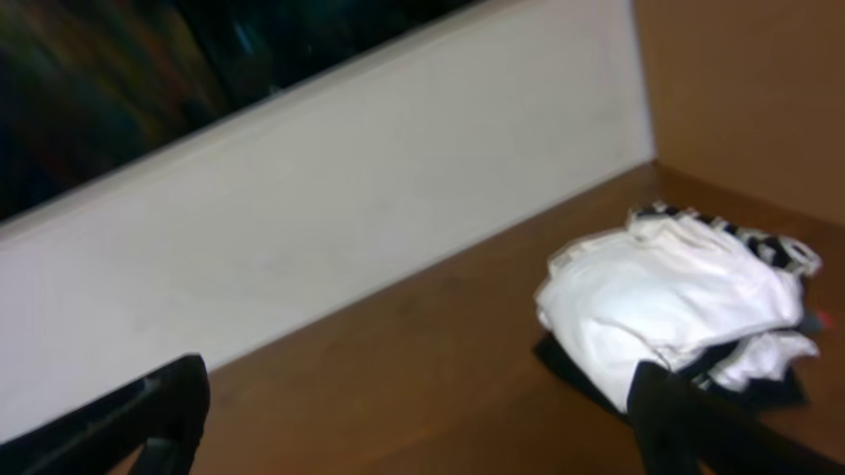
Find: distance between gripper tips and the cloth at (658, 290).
359 millimeters

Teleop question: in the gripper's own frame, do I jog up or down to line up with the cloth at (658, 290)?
down

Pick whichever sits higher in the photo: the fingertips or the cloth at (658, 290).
the cloth at (658, 290)

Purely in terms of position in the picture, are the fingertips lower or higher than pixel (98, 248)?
lower

